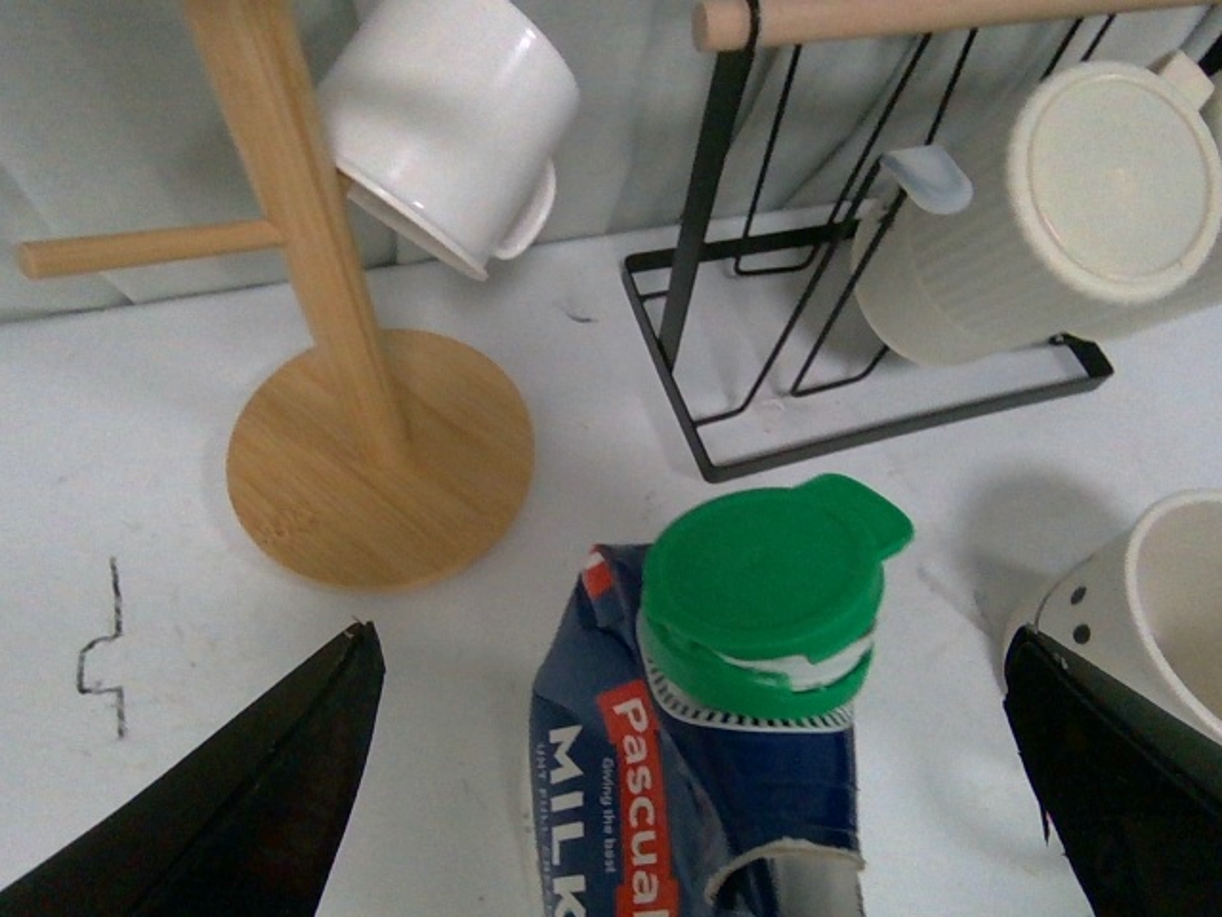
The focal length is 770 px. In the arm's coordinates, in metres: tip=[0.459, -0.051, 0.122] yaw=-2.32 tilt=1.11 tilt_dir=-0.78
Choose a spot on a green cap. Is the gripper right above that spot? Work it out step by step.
Green cap: at (764, 583)
Going straight down, the gripper lands at: (677, 630)
Gap right in the image ≈ 0.009 m
Gap up in the image ≈ 0.002 m
Image right, in the arm's axes = (cos(yaw), sin(yaw)) = (cos(-2.32), sin(-2.32)) = (-0.681, -0.732)
Image up, in the arm's axes = (-sin(yaw), cos(yaw)) = (0.732, -0.681)
Move = gap right × image right + gap up × image up = 0.009 × (-0.681, -0.732) + 0.002 × (0.732, -0.681) = (-0.005, -0.008) m
Goal = tip + move = (0.459, -0.051) + (-0.005, -0.008) = (0.454, -0.059) m
Length of the move = √((-0.005)² + (-0.008)²) = 0.009 m
Lined up (within 0.02 m)? 0.009 < 0.02, so yes
